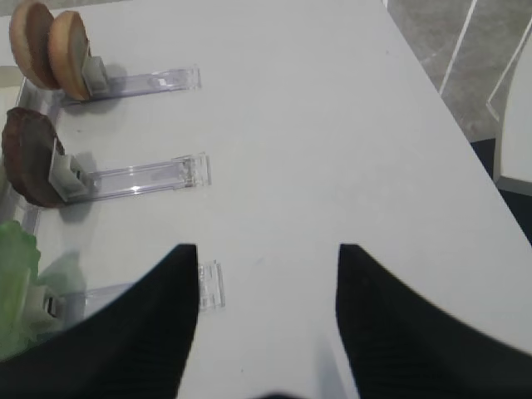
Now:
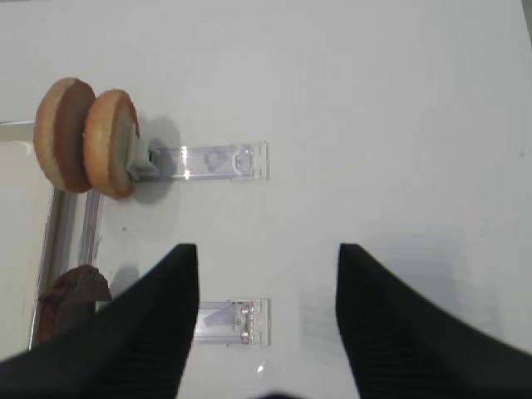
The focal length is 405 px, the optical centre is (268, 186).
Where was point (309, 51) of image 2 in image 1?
[224, 17]
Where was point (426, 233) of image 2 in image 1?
[327, 99]
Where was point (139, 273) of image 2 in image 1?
[92, 158]
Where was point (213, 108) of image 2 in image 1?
[152, 53]
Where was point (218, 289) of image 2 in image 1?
[163, 157]
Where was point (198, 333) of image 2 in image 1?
[147, 188]
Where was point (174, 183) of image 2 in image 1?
[122, 99]
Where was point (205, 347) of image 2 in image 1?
[154, 196]
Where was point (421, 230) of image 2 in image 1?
[323, 98]
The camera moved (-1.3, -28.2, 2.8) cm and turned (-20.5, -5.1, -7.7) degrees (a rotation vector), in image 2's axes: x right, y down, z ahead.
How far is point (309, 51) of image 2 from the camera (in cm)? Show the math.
In image 1: (224, 17)
Lens distortion: small
Corrected for the turn = (224, 17) rotated by (20.5, 5.1, 7.7) degrees = (294, -196)
Parallax in y = -196 - 51 = -247 px
Pixels from centre = -196 - 186 = -382 px
Depth = (focal length · move down - pixels from centre · move ahead) / parallax = (405 · (-28.2) - (-382) · 2.8) / (-247) = (-11421 - (-1069.6)) / (-247) = -10351.4 / (-247) = 41.9 cm
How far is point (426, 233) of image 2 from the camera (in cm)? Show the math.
In image 1: (327, 99)
Lens distortion: small
Corrected for the turn = (327, 99) rotated by (20.5, 5.1, 7.7) degrees = (401, -63)
Parallax in y = -63 - 233 = -296 px
Pixels from centre = -63 - 186 = -249 px
Depth = (focal length · move down - pixels from centre · move ahead) / parallax = (405 · (-28.2) - (-249) · 2.8) / (-296) = (-11421 - (-697.2)) / (-296) = -10723.8 / (-296) = 36.2 cm
